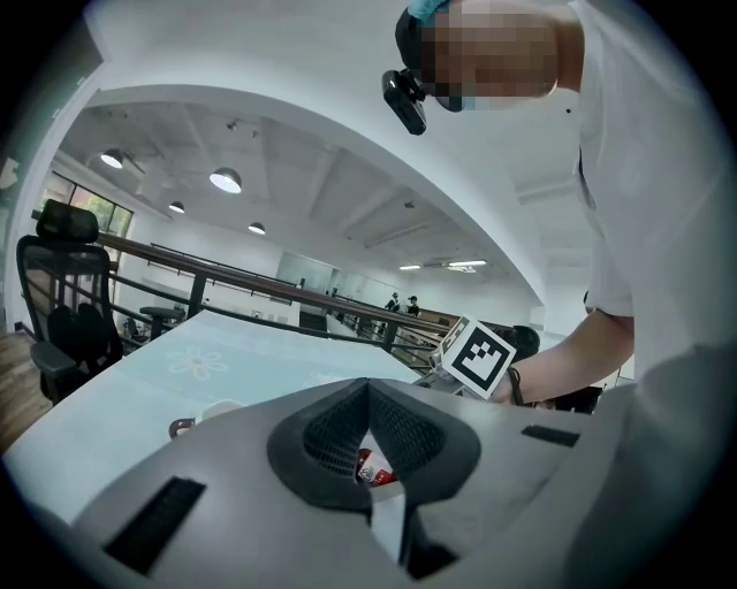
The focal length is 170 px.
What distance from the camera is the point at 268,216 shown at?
511.4 centimetres

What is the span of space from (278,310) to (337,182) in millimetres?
4390

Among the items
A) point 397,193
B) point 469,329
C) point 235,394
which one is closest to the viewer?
point 469,329

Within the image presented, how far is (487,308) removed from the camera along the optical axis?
14.893 feet

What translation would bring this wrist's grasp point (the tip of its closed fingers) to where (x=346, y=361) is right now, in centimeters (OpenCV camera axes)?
(-10.3, 24.4, 61.9)

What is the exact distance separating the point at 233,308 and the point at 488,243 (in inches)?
259.75

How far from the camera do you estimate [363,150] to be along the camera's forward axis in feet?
3.812

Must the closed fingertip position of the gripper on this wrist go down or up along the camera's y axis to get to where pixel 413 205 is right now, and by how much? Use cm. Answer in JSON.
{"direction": "up", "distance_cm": 176.2}

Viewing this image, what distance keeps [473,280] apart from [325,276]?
203.23 inches

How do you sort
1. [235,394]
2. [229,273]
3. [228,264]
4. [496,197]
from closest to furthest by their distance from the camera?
[235,394]
[229,273]
[496,197]
[228,264]

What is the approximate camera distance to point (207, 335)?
1.560 feet

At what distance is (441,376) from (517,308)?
552.4 cm

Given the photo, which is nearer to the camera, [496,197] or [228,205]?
[496,197]

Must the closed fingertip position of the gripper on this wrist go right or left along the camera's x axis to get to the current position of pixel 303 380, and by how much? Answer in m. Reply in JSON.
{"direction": "left", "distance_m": 0.198}

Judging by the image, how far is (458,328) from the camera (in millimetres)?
207

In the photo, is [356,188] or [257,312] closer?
[356,188]

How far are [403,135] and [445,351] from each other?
1790mm

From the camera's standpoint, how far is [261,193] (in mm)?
4416

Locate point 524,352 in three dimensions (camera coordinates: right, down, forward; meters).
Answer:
(1.182, 0.443, 1.012)

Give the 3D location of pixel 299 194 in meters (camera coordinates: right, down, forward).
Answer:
(-1.994, -2.930, 4.539)

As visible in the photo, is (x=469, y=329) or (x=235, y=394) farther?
(x=235, y=394)

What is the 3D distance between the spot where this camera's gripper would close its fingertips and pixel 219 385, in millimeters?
414

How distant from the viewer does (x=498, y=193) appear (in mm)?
1969

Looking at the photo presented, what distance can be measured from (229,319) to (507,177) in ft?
12.633

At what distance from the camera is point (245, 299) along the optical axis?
523.4cm

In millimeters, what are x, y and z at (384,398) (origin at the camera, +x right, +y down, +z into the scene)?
(9, 60, 91)

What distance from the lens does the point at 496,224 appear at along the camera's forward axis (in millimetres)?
1910
